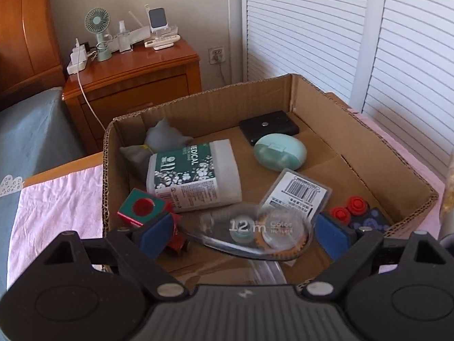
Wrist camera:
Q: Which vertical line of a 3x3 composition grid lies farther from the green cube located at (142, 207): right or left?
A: Right
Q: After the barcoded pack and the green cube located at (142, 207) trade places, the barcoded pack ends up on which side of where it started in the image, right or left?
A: Left
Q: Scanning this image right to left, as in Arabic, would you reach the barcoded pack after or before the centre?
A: Before
